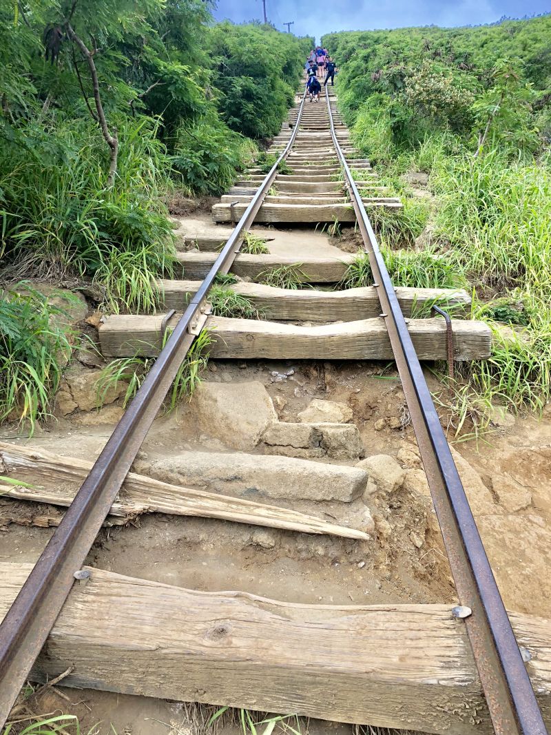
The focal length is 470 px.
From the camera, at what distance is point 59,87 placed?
12.0ft

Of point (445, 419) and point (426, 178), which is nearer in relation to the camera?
point (445, 419)

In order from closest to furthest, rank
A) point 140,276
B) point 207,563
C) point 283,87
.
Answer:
point 207,563 → point 140,276 → point 283,87

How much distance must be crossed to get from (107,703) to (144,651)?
0.55 ft

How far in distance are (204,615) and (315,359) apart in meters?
1.75

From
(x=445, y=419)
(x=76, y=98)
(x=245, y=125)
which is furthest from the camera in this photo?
(x=245, y=125)

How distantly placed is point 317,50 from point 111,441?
25107mm

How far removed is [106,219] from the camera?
332 cm

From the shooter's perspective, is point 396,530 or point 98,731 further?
point 396,530

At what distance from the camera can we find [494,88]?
19.9 feet

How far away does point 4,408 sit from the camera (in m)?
2.15

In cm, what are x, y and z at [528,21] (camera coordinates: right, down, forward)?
(1328, -1818, 2441)

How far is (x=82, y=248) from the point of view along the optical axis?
3178mm

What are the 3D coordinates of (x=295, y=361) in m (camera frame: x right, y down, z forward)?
(0.12, -0.04, 2.78)

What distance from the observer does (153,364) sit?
7.93 feet

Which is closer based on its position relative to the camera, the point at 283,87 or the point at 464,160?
the point at 464,160

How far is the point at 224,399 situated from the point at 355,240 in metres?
2.74

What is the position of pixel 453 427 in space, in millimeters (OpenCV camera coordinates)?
(925, 311, 2416)

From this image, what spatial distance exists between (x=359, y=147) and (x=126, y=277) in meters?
7.21

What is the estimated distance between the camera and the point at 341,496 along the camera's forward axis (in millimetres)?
1737

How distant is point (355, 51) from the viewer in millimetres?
22562

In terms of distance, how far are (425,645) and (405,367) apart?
136 cm

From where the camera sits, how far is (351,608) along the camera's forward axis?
49.9 inches
